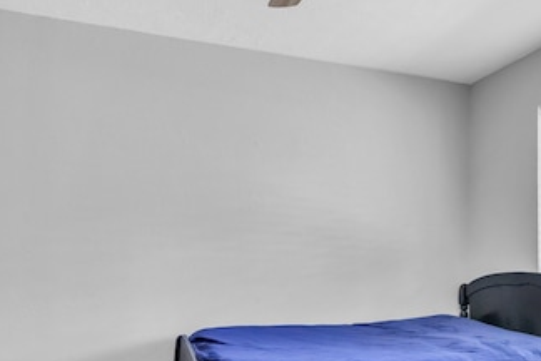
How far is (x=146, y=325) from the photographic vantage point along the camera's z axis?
3053 mm

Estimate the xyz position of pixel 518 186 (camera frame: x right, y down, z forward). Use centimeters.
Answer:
(168, 3, 324)

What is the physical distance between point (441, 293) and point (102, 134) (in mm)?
2514

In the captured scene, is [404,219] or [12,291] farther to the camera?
[404,219]

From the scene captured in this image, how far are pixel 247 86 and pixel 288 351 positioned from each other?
188 cm

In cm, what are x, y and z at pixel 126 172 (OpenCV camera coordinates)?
(-82, -3, 318)

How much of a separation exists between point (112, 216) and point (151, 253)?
0.97 feet

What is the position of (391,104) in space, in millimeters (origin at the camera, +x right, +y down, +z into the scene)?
(897, -550, 3713)

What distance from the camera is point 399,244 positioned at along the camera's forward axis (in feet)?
11.7

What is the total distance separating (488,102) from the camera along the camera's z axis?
12.0 ft

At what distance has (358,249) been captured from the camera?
11.4 feet

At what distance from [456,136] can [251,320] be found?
82.0 inches

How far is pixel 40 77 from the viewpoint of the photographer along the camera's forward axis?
315 cm

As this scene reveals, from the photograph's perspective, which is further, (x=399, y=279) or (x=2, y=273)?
(x=399, y=279)

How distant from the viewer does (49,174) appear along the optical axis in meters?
3.08

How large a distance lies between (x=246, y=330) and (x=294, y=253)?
0.78 metres

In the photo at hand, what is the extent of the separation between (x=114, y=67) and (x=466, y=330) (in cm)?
252

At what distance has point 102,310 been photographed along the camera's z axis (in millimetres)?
3019

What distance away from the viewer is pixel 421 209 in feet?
12.0

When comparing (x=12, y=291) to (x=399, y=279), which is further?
(x=399, y=279)

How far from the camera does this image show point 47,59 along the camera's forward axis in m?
3.17
